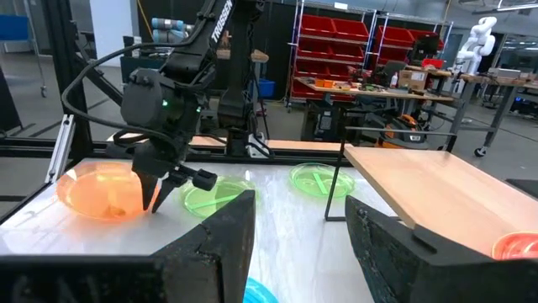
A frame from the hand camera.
how far is the green plate near <203, 202> away from the gripper tips
Tell me briefly.
41.6 centimetres.
